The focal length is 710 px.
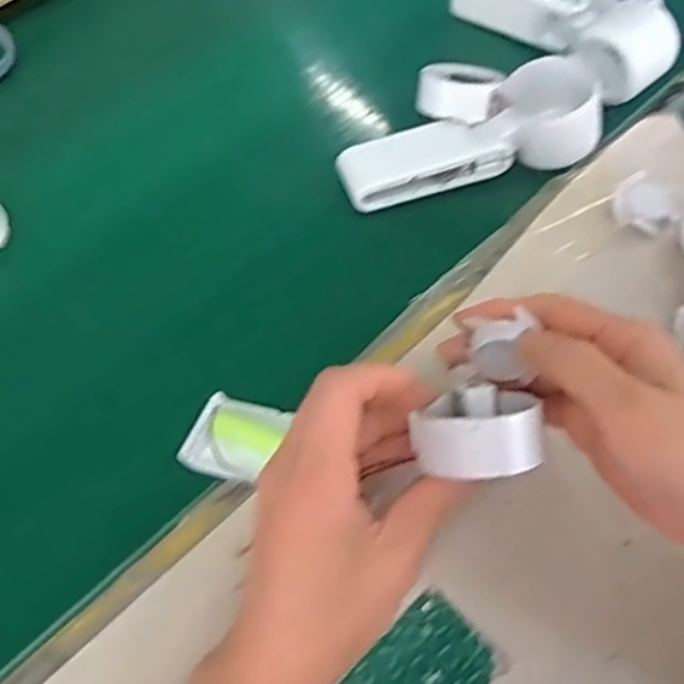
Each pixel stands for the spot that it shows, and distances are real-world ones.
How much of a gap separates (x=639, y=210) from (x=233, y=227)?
333 mm

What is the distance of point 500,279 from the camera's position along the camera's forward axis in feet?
1.321

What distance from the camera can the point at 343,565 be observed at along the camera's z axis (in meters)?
0.256

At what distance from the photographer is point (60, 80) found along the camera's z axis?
54.6cm

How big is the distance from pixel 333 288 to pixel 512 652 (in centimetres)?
37.1

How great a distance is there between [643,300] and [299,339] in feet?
0.998

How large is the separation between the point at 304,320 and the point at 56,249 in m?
0.206

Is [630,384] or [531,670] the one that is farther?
[531,670]

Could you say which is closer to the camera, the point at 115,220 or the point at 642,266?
the point at 642,266

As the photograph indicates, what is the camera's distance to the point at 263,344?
1.989ft

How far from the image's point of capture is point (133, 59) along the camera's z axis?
574mm

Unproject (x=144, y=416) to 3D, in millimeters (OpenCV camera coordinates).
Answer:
(-149, 54, 550)

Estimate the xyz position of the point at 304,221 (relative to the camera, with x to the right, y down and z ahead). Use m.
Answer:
(-0.032, -0.110, 0.628)

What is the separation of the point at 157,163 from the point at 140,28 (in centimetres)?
11.1

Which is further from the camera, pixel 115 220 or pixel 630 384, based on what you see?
pixel 115 220

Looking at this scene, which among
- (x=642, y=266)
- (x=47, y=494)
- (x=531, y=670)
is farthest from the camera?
(x=47, y=494)

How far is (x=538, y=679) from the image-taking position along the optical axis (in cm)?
31.3

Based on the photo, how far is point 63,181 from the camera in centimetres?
54.4

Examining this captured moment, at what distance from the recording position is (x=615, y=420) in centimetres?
26.8

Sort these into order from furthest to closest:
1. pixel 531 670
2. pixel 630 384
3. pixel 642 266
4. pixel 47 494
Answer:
1. pixel 47 494
2. pixel 642 266
3. pixel 531 670
4. pixel 630 384

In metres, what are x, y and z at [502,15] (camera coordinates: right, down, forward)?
(0.119, -0.242, 0.505)

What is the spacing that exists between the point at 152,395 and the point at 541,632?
0.345 meters

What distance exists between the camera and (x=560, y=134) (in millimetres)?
440
